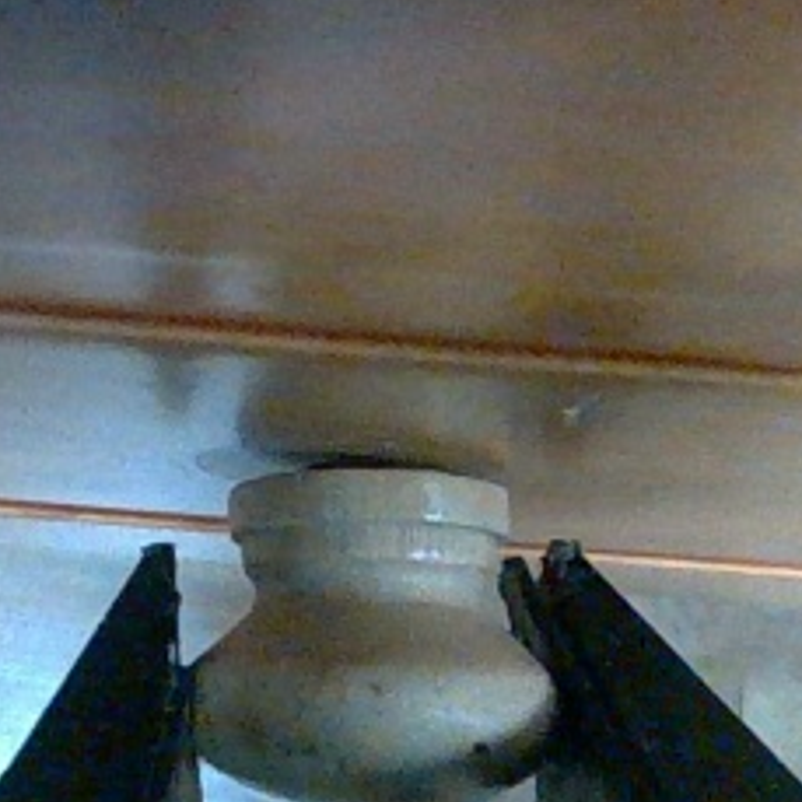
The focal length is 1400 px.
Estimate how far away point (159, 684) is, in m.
0.08
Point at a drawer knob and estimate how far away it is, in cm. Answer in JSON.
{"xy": [376, 646], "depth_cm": 8.2}
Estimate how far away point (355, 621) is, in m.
0.08
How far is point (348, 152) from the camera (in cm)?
6.1
